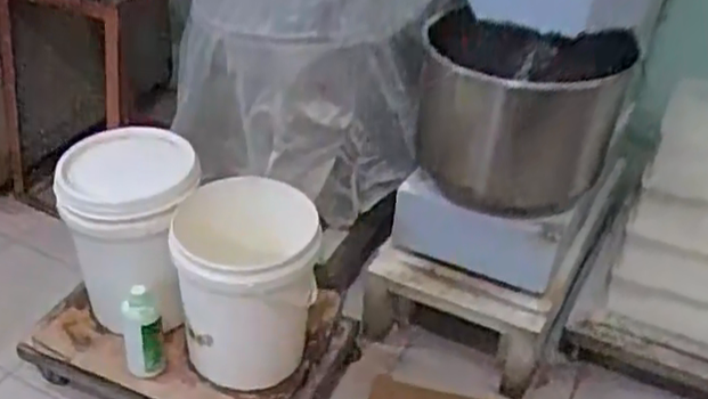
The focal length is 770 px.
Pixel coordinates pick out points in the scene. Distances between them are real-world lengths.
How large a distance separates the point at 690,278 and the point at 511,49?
683 millimetres

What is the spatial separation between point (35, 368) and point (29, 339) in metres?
0.10

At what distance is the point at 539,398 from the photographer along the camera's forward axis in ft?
6.26

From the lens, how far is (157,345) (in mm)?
1674

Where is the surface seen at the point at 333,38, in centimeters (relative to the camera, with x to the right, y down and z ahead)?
(-5.0, -34.6, 172.0)

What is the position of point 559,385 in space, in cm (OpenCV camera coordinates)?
(48.9, 45.3, 191.2)

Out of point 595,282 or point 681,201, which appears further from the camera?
point 595,282

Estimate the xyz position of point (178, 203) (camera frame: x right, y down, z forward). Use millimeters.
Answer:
(-381, 8, 1644)

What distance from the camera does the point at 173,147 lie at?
70.19 inches

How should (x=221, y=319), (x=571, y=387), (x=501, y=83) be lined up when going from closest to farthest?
(x=221, y=319)
(x=501, y=83)
(x=571, y=387)

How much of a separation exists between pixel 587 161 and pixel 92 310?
1.19 m

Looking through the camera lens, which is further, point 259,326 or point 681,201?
point 681,201

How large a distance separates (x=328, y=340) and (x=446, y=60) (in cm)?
65.1

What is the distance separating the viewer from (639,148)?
2.27 metres

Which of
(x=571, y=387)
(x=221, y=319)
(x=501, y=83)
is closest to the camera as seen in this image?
(x=221, y=319)

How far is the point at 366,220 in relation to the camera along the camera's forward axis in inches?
82.78

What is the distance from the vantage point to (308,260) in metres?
1.53

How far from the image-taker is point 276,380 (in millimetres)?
1665

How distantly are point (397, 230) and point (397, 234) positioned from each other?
0.093ft

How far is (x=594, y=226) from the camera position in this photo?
210.8 cm

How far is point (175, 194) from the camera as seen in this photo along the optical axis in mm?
1706

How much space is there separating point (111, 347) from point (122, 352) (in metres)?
0.04

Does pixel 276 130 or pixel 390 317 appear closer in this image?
pixel 276 130
